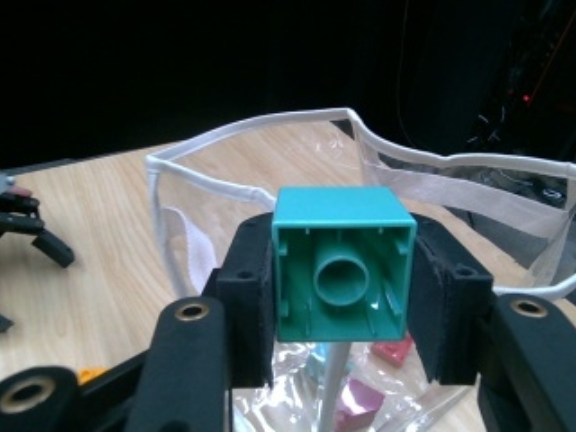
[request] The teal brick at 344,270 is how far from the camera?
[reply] roughly 0.09 metres
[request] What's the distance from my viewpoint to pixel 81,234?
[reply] roughly 0.44 metres
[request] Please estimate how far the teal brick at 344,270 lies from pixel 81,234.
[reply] roughly 0.42 metres
